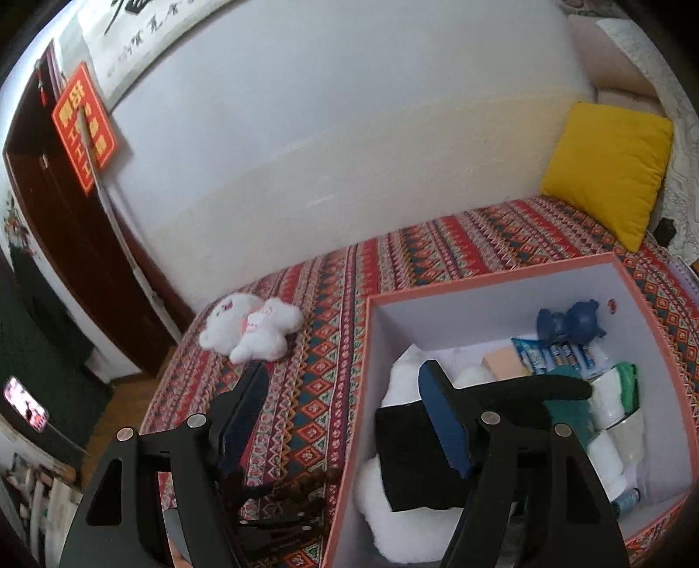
Relative to the camera, is point (289, 365) nearer than point (210, 230)? Yes
Estimate the true distance between point (210, 230) and point (354, 283). In centimetres, please. Roughly is fine. Number only. 44
Give the depth of point (354, 283) relative to the camera. In centimetres, please. Roughly is fine. Number only. 66
What's the range from the camera to point (348, 248) in centimetres? Roughly is fine. Number only. 80
How far away from the viewer does point (425, 207) sit in centimetres? Roughly is fine. Number only. 76
How much is the distance from point (273, 170) to point (141, 161) in centimetres? Roughly is fine. Number only. 39
